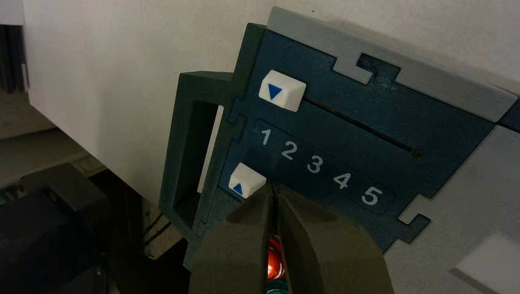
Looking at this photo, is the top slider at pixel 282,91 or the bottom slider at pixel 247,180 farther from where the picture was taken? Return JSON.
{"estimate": "bottom slider"}

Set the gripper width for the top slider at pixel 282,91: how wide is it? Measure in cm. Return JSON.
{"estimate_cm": 2}

